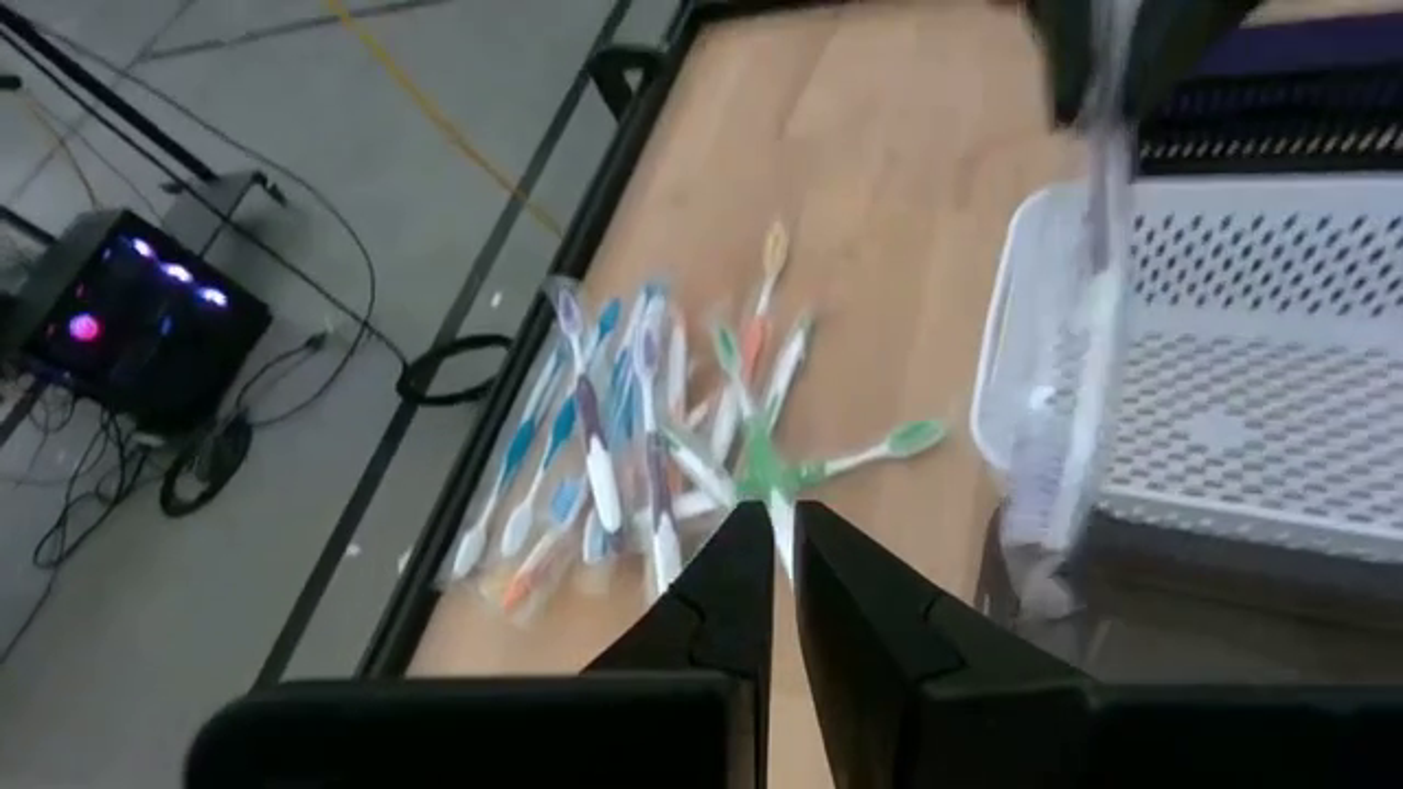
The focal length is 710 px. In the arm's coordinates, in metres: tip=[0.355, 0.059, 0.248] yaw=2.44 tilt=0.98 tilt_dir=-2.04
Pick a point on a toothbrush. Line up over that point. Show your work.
Toothbrush: at (913, 437)
Where the gripper would land: (919, 748)
Gap right in the image ≈ 0.021 m
Gap up in the image ≈ 0.149 m
Image right, in the arm's axes = (cos(yaw), sin(yaw)) = (cos(2.44), sin(2.44)) = (-0.764, 0.645)
Image up, in the arm's axes = (-sin(yaw), cos(yaw)) = (-0.645, -0.764)
Move = gap right × image right + gap up × image up = 0.021 × (-0.764, 0.645) + 0.149 × (-0.645, -0.764) = (-0.112, -0.100) m
Goal = tip + move = (0.355, 0.059) + (-0.112, -0.100) = (0.243, -0.041) m
Length of the move = √((-0.112)² + (-0.100)²) = 0.150 m
Lined up already (within 0.02 m)? 0.150 ≥ 0.02, so no
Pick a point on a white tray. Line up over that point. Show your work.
White tray: at (1259, 419)
Where the gripper would land: (919, 748)
Gap right in the image ≈ 0.173 m
Gap up in the image ≈ 0.127 m
Image right, in the arm's axes = (cos(yaw), sin(yaw)) = (cos(2.44), sin(2.44)) = (-0.764, 0.645)
Image up, in the arm's axes = (-sin(yaw), cos(yaw)) = (-0.645, -0.764)
Move = gap right × image right + gap up × image up = 0.173 × (-0.764, 0.645) + 0.127 × (-0.645, -0.764) = (-0.214, 0.015) m
Goal = tip + move = (0.355, 0.059) + (-0.214, 0.015) = (0.141, 0.074) m
Length of the move = √((-0.214)² + 0.015²) = 0.215 m
Lined up already (within 0.02 m)? 0.215 ≥ 0.02, so no
